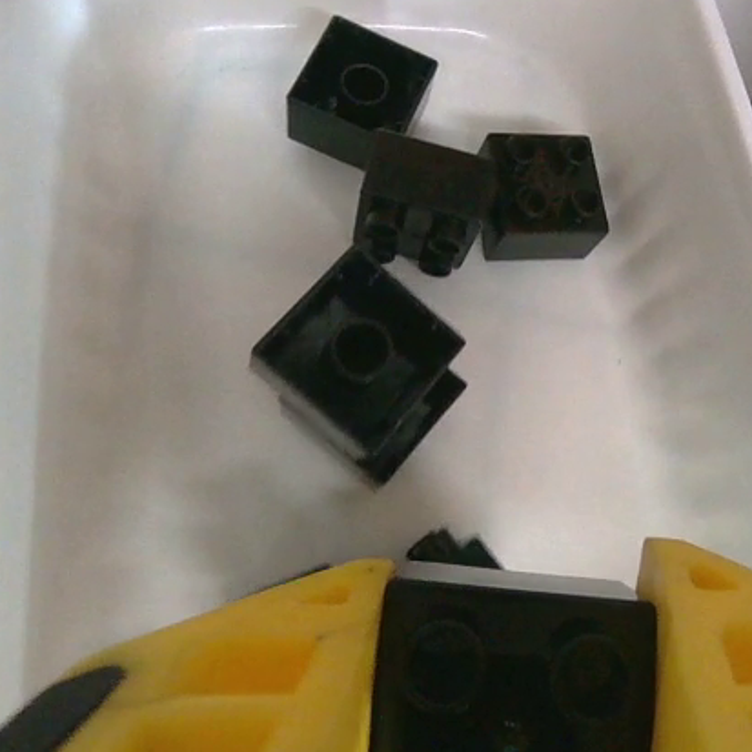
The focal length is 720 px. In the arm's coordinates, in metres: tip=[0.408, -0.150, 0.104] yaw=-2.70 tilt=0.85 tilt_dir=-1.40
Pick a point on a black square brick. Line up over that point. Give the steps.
Black square brick: pixel (514, 660)
Where the gripper would land: (497, 588)
Gap right in the image ≈ -0.003 m
Gap up in the image ≈ -0.006 m
Image right, in the arm's axes = (cos(yaw), sin(yaw)) = (cos(-2.70), sin(-2.70)) = (-0.904, -0.427)
Image up, in the arm's axes = (-sin(yaw), cos(yaw)) = (0.427, -0.904)
Move = gap right × image right + gap up × image up = -0.003 × (-0.904, -0.427) + (-0.006) × (0.427, -0.904) = (0.000, 0.007) m
Target = tip + move = (0.408, -0.150) + (0.000, 0.007) = (0.408, -0.143) m
Distance to move = √(0.000² + 0.007²) = 0.007 m
Lined up before moving (within 0.02 m)? 0.007 < 0.02, so yes
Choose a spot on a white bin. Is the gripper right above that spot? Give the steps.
White bin: pixel (636, 396)
Where the gripper would land: (497, 588)
Gap right in the image ≈ 0.069 m
Gap up in the image ≈ 0.053 m
Image right, in the arm's axes = (cos(yaw), sin(yaw)) = (cos(-2.70), sin(-2.70)) = (-0.904, -0.427)
Image up, in the arm's axes = (-sin(yaw), cos(yaw)) = (0.427, -0.904)
Move = gap right × image right + gap up × image up = 0.069 × (-0.904, -0.427) + 0.053 × (0.427, -0.904) = (-0.040, -0.077) m
Target = tip + move = (0.408, -0.150) + (-0.040, -0.077) = (0.368, -0.227) m
Distance to move = √((-0.040)² + (-0.077)²) = 0.087 m
Lined up (within 0.02 m)? 0.087 ≥ 0.02, so no
